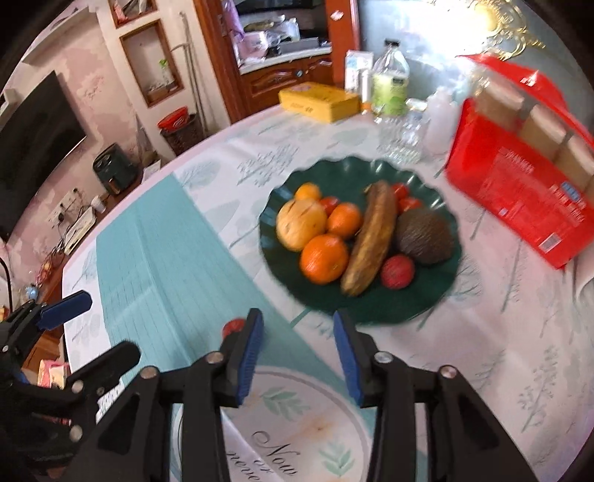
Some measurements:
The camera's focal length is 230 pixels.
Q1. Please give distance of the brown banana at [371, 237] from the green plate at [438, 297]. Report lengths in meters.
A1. 0.090 m

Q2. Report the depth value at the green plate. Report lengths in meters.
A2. 0.188 m

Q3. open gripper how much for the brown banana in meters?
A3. 0.034 m

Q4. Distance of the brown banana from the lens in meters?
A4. 0.204 m

